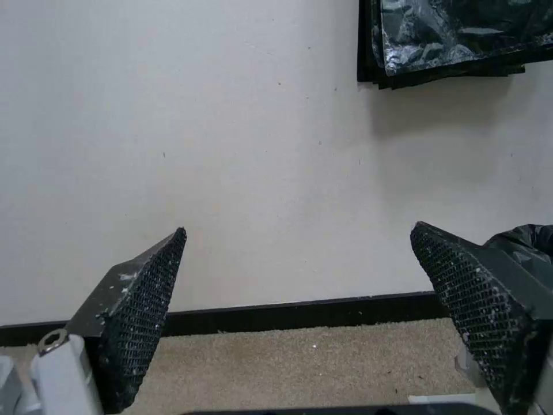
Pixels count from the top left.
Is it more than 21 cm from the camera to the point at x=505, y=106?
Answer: Yes.
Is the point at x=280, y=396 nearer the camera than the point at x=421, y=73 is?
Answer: No.
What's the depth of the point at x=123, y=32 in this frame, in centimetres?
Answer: ~54.9 cm.
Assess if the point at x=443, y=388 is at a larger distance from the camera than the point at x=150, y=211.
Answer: No.
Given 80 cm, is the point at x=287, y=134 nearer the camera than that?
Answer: Yes.
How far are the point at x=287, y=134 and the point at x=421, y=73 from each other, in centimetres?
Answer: ~24.6 cm.
